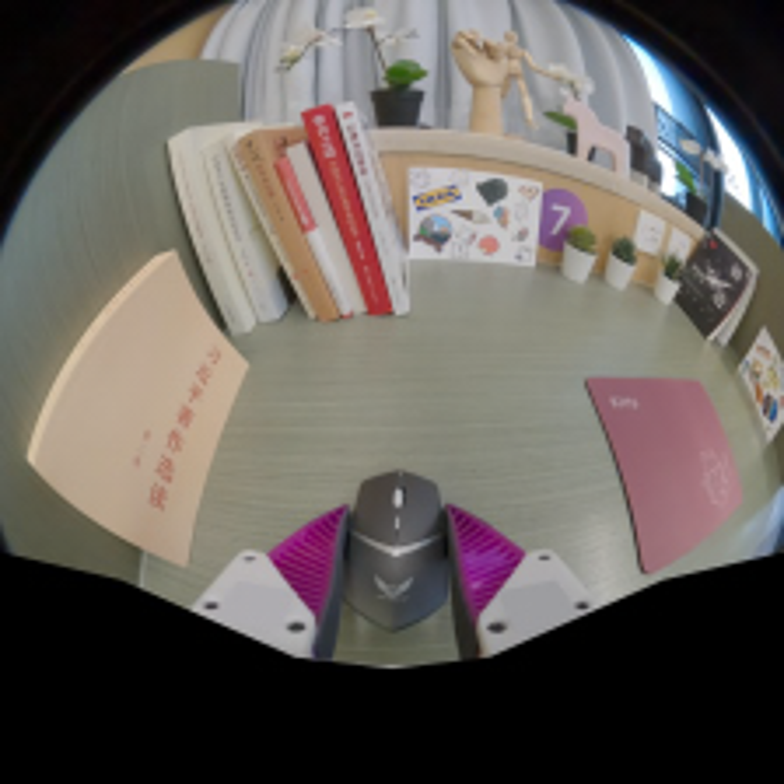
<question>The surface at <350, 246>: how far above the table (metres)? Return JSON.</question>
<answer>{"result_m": 0.090}</answer>
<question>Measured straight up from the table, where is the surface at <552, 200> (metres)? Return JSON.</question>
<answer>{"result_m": 0.120}</answer>
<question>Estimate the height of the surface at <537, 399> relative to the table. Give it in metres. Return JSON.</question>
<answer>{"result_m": 0.000}</answer>
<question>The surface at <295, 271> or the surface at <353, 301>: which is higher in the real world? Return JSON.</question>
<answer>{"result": "surface at <295, 271>"}</answer>
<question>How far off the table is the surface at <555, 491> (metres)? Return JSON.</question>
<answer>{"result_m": 0.000}</answer>
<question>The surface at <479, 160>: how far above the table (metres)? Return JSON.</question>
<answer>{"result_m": 0.167}</answer>
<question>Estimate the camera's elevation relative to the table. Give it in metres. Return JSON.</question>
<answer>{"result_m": 0.210}</answer>
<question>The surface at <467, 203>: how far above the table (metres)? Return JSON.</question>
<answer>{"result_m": 0.095}</answer>
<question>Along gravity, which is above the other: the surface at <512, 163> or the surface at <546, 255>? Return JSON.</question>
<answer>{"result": "surface at <512, 163>"}</answer>
